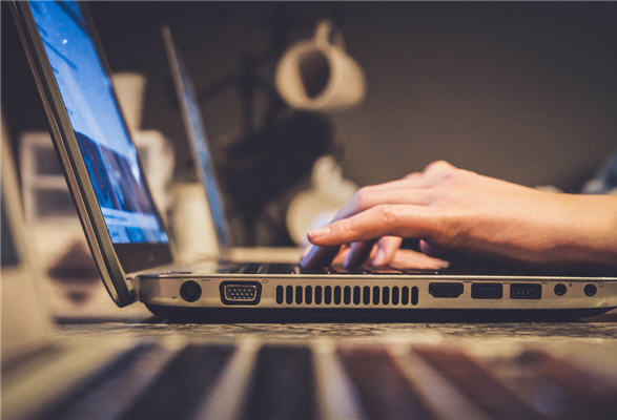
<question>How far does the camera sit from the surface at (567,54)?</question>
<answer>88.2 cm</answer>
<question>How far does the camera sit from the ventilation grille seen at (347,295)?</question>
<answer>22.8 cm</answer>
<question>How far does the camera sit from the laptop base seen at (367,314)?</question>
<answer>23.3 cm</answer>
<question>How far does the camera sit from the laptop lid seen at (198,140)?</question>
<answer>62.2 cm</answer>
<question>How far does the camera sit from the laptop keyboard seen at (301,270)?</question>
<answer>28.5 cm</answer>
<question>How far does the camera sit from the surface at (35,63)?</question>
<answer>21.8 cm</answer>
